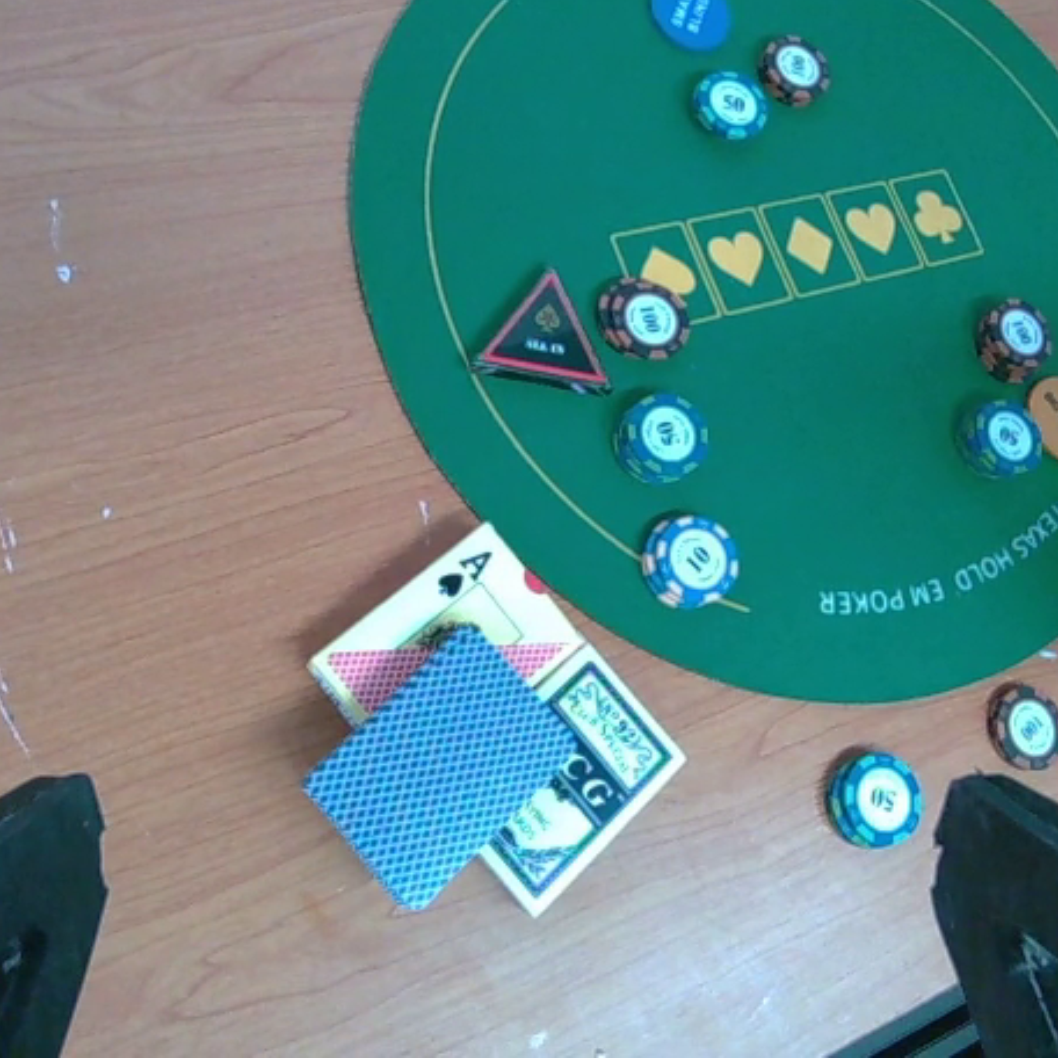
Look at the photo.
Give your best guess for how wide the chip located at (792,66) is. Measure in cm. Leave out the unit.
4.0
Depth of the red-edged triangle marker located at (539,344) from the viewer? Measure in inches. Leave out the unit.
16.5
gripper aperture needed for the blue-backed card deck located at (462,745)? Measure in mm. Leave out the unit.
87
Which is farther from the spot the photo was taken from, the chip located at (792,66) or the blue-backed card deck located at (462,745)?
chip
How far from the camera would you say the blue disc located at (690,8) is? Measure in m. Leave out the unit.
0.502
